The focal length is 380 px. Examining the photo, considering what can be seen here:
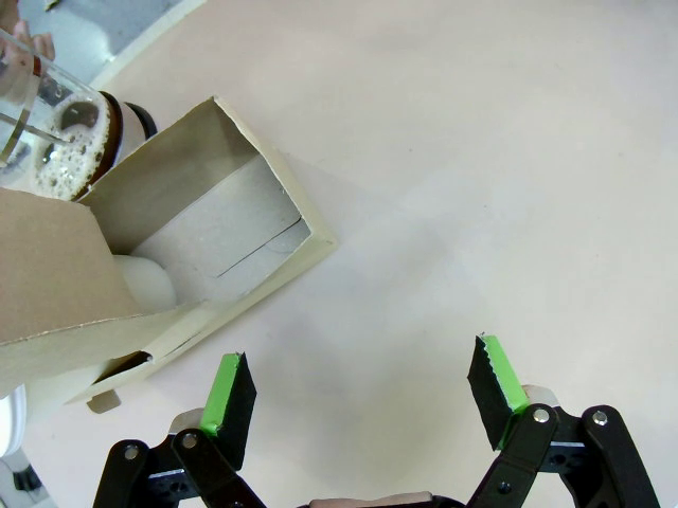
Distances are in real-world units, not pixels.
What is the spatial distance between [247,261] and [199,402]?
0.108 m

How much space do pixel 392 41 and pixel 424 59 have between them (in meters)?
0.027

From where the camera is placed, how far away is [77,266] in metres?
0.134

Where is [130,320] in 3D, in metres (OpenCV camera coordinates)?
(-0.088, 0.025, 0.145)

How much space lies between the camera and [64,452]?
26.6 cm

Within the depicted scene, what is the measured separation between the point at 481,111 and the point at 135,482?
0.876 ft

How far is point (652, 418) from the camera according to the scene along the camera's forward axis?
205 mm

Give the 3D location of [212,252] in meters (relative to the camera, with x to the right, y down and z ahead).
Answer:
(-0.086, -0.005, 0.253)

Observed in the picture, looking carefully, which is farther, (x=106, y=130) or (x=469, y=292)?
(x=469, y=292)

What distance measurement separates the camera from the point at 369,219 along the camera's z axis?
0.791 feet

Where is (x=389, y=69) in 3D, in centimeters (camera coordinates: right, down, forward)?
(3.5, -13.3, 24.5)

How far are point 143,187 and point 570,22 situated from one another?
13.22 inches

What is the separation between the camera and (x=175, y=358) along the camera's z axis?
0.825 feet

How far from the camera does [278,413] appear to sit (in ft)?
0.792

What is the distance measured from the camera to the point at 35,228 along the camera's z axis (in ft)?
0.396

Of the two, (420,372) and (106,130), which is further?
(420,372)

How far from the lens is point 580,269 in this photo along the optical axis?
221 millimetres

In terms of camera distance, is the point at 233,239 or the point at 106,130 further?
the point at 233,239

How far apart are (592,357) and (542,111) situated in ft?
0.567

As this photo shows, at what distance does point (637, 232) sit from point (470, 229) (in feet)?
0.427

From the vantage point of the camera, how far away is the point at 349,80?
24.8 centimetres
